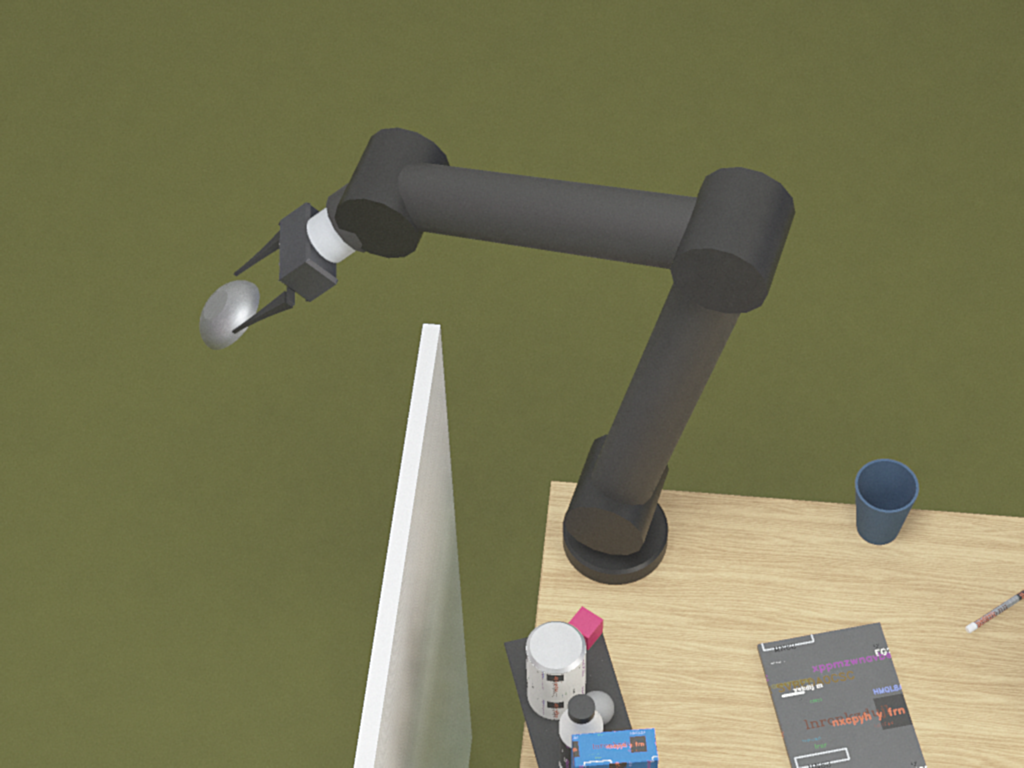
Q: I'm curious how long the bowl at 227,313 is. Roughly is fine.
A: ~0.1m.
